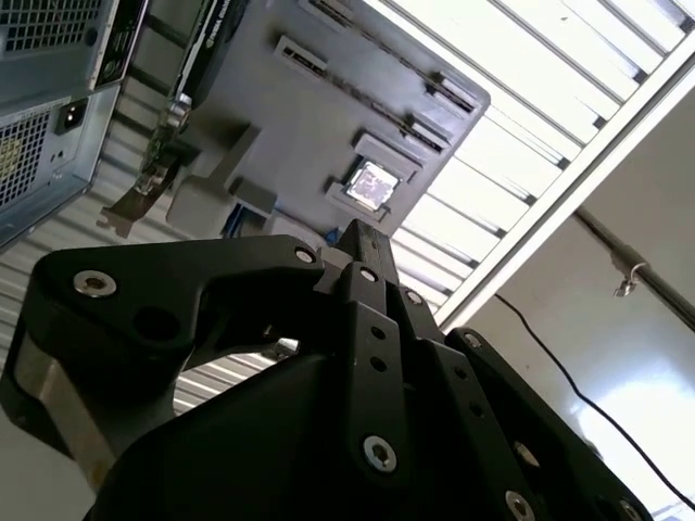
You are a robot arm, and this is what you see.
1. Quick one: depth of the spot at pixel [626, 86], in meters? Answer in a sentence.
The spot at pixel [626, 86] is at a depth of 0.330 m.
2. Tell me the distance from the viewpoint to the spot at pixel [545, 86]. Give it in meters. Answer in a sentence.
The distance between the lens and the spot at pixel [545, 86] is 0.329 m.
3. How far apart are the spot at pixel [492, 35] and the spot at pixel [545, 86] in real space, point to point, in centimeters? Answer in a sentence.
The straight-line distance between the spot at pixel [492, 35] and the spot at pixel [545, 86] is 5.9 cm.
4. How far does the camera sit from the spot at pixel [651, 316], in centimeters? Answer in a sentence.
From the viewpoint of this photo, the spot at pixel [651, 316] is 152.2 cm away.
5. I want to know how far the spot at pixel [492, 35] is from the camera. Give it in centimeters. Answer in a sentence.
The camera sees the spot at pixel [492, 35] at a depth of 31.0 cm.
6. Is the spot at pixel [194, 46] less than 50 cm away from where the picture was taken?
yes
